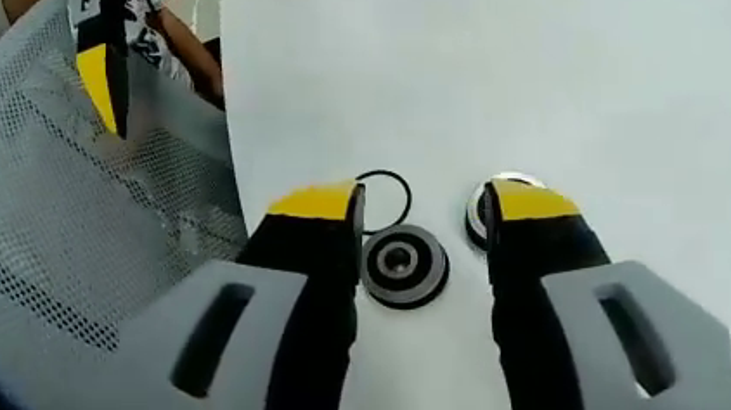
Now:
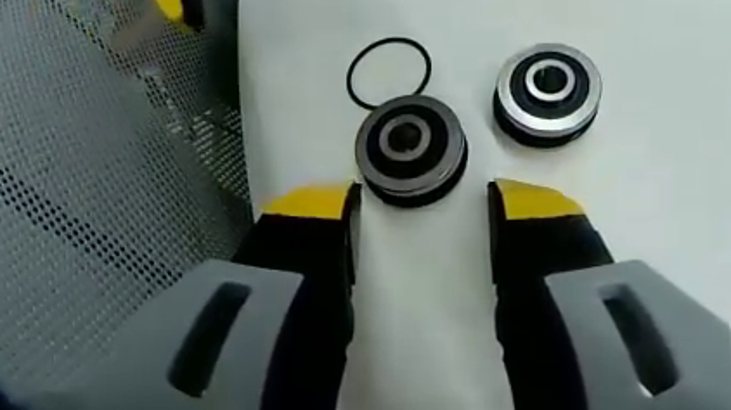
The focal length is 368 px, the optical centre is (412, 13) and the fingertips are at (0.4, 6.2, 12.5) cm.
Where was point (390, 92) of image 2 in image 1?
[381, 221]
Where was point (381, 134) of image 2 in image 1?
[378, 257]
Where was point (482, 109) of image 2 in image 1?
[456, 228]
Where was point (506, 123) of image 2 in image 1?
[477, 238]
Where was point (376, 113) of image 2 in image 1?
[372, 240]
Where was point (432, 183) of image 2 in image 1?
[423, 291]
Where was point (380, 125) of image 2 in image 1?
[376, 250]
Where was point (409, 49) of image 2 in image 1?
[391, 180]
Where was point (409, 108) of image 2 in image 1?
[398, 235]
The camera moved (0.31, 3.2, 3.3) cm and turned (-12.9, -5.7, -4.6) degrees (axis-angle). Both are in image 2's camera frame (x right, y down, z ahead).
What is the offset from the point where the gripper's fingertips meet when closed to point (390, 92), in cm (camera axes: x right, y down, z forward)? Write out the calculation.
In image 1: (381, 221)
Lens distortion: too large to triangulate
Depth by eye ≈ 17.0 cm
Right of the camera = (x − centre x) × depth ÷ focal length = (390 − 412) × 17.0 ÷ 368 = -1.0 cm
Down from the camera = (y − centre y) × depth ÷ focal length = (92 − 13) × 17.0 ÷ 368 = 3.6 cm
From the fingertips = (right, down, depth) − fingertips = (-1.0, 3.6, 17.0) − (0.4, 6.2, 12.5) = (-1.4, -2.6, 4.5) cm
Would closing now pinch that exact spot? no
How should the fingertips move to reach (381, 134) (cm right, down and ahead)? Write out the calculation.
In image 1: (378, 257)
Lens distortion: too large to triangulate
Depth by eye ≈ 13.2 cm
Right of the camera ≈ -1.1 cm
Down from the camera ≈ 4.5 cm
From the fingertips = (right, down, depth) − fingertips = (-1.1, 4.5, 13.2) − (0.4, 6.2, 12.5) = (-1.5, -1.7, 0.7) cm
Would closing now pinch that exact spot? maybe
